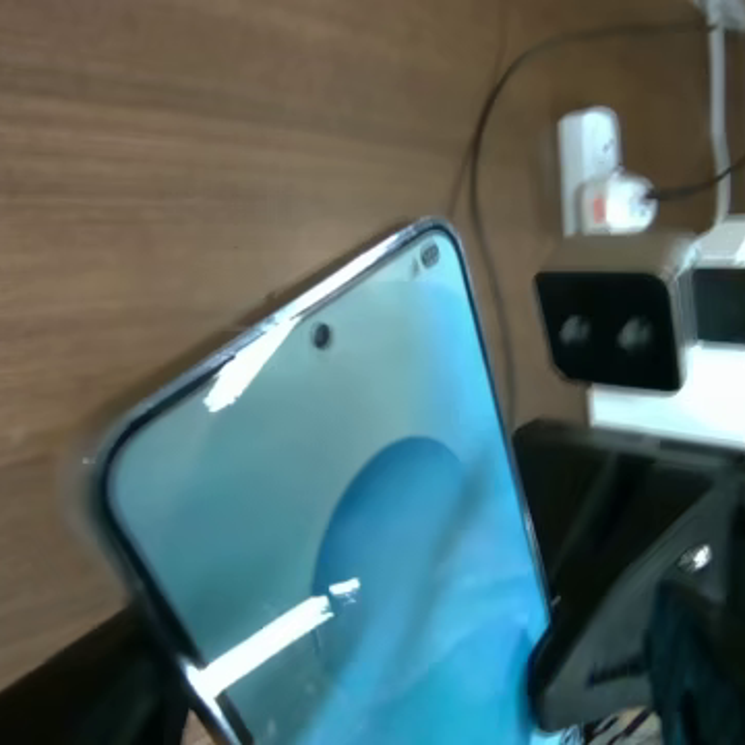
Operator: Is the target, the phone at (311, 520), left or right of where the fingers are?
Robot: Left
